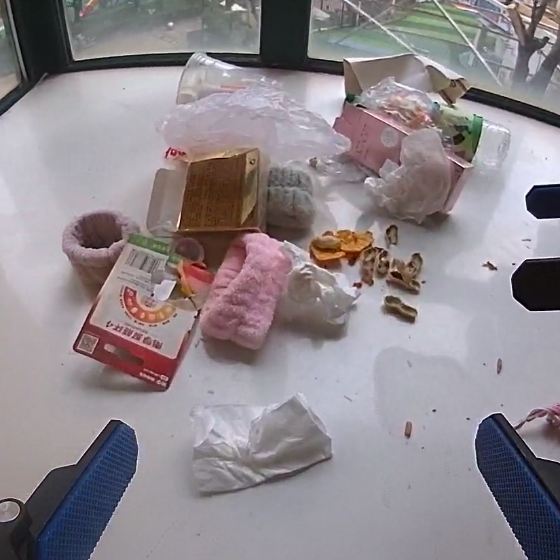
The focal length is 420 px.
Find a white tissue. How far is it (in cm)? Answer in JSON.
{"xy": [242, 446], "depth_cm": 25.7}
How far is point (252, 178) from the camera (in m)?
0.35
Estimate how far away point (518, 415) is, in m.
0.30
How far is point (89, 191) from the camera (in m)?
0.43
